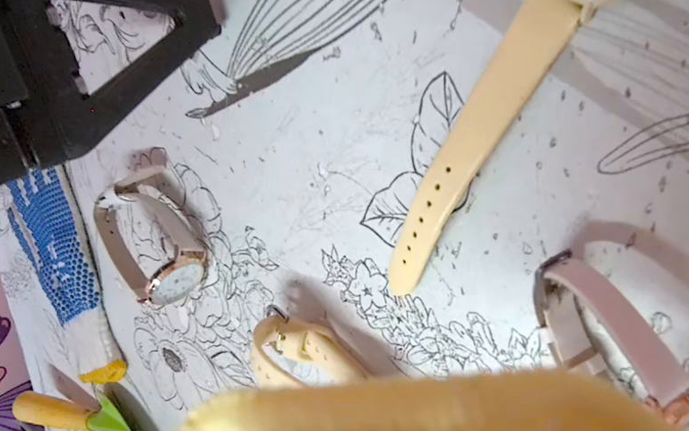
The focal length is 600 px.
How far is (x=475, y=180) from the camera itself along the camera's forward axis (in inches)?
7.50

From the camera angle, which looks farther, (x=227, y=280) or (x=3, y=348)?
(x=3, y=348)

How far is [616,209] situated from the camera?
15.9cm

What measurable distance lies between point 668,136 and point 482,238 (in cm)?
6.5

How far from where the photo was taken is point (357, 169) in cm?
22.9

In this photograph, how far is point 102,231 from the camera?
342 mm

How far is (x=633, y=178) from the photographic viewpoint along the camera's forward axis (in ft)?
0.505

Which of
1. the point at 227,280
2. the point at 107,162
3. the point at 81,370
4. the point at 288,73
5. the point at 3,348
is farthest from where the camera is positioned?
the point at 3,348

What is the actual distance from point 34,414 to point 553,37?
1.782ft

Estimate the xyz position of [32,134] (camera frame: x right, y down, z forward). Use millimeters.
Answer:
(-100, -23, 213)

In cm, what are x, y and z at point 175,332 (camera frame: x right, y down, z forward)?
(-10.2, 6.8, 37.6)

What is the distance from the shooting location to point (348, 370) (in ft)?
0.823

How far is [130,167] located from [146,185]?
23mm

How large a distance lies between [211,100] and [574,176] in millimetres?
177

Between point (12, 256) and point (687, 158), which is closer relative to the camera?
point (687, 158)

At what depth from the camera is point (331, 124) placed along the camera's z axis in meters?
0.233

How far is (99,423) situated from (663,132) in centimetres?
47.5

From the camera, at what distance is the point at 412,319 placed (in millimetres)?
224

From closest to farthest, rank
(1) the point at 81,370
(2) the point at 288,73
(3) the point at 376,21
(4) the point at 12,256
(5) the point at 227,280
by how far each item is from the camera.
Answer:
(3) the point at 376,21 < (2) the point at 288,73 < (5) the point at 227,280 < (1) the point at 81,370 < (4) the point at 12,256

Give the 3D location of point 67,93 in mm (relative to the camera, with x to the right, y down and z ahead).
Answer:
(-91, -37, 219)

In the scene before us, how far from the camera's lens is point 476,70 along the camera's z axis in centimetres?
18.3

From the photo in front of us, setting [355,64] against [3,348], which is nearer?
[355,64]

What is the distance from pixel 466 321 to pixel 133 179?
0.682ft
